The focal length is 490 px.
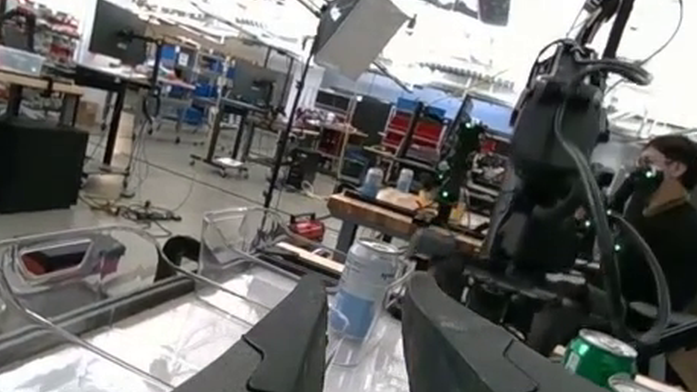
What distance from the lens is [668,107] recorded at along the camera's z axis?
4515 millimetres

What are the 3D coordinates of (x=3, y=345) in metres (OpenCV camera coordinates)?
(-0.279, 0.121, 0.377)

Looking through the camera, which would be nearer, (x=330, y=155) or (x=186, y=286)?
(x=186, y=286)

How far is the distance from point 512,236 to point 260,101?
538.8cm

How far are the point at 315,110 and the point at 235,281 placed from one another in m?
4.82

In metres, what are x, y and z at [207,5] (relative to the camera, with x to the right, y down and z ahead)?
(-1.542, -2.078, 5.369)

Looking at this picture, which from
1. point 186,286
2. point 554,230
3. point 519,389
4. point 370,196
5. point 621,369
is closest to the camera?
point 519,389

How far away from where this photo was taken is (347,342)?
1.847 ft

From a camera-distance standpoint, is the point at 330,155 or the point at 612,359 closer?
the point at 612,359

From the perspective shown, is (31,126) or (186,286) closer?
(186,286)

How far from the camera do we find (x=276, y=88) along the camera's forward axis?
557.9cm

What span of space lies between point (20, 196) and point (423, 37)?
12.993 ft

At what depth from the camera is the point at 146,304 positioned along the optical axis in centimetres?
54.9

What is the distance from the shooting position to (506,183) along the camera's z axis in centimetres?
44.3

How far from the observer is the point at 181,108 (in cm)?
551.2

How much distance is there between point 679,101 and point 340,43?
359.6cm

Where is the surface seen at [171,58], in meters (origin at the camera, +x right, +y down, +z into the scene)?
(-1.962, -1.516, 5.392)

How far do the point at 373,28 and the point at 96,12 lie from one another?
221.7cm

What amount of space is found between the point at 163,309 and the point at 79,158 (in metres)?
3.34

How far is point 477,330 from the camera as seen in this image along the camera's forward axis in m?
0.08

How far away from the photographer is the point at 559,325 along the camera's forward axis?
40.9 cm

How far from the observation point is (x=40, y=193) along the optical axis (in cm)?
319.2

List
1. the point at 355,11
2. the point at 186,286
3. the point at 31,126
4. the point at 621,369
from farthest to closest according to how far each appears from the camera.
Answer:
1. the point at 31,126
2. the point at 355,11
3. the point at 186,286
4. the point at 621,369
